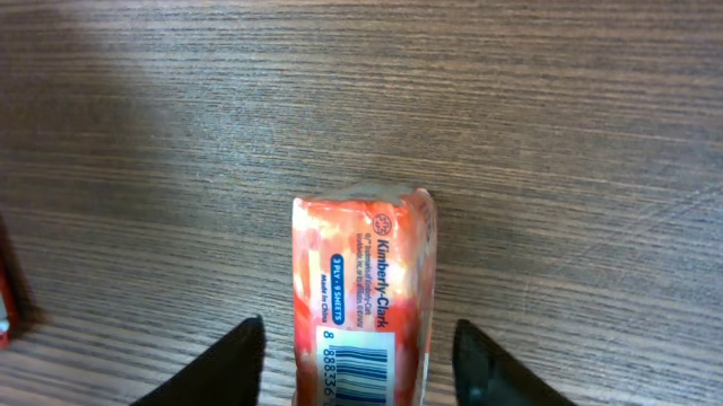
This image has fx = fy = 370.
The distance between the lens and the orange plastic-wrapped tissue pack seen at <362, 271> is 71 mm.
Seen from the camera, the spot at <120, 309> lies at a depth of 151 mm.
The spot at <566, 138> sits 108 mm from the camera.
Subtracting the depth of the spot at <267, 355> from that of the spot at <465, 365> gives -56 mm.
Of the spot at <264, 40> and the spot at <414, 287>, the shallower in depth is the spot at <414, 287>.
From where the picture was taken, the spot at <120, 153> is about 142 mm away.
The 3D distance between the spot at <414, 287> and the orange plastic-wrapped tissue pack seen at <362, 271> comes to 11 mm.
